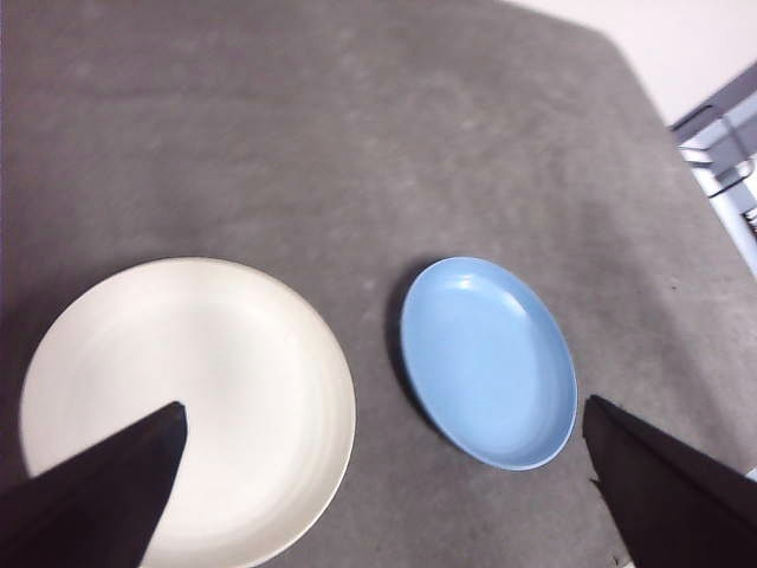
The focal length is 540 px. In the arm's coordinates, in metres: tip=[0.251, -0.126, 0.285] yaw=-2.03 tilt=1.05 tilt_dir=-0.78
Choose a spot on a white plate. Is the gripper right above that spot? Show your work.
White plate: pixel (208, 334)
Where the gripper would land: (173, 565)
Offset right in the image ~ -0.010 m (measured parallel to the ground, though from here the point appears right of the landing spot)
Offset up in the image ~ 0.147 m
Image right, in the arm's axes = (cos(yaw), sin(yaw)) = (cos(-2.03), sin(-2.03)) = (-0.443, -0.896)
Image up, in the arm's axes = (-sin(yaw), cos(yaw)) = (0.896, -0.443)
Move = offset right * image right + offset up * image up = -0.010 * (-0.443, -0.896) + 0.147 * (0.896, -0.443) = (0.136, -0.056) m
Goal = tip + move = (0.251, -0.126) + (0.136, -0.056) = (0.387, -0.182) m
Length of the move = sqrt(0.136**2 + (-0.056)**2) = 0.147 m
Lined up (within 0.02 m)? 0.147 >= 0.02, so no
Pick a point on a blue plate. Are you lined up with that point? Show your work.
Blue plate: pixel (485, 348)
Where the gripper would land: (173, 565)
Offset right in the image ~ 0.244 m
Offset up in the image ~ 0.199 m
Image right, in the arm's axes = (cos(yaw), sin(yaw)) = (cos(-2.03), sin(-2.03)) = (-0.443, -0.896)
Image up, in the arm's axes = (-sin(yaw), cos(yaw)) = (0.896, -0.443)
Move = offset right * image right + offset up * image up = 0.244 * (-0.443, -0.896) + 0.199 * (0.896, -0.443) = (0.070, -0.307) m
Goal = tip + move = (0.251, -0.126) + (0.070, -0.307) = (0.321, -0.433) m
Length of the move = sqrt(0.070**2 + (-0.307)**2) = 0.315 m
Lined up (within 0.02 m)? 0.315 >= 0.02, so no
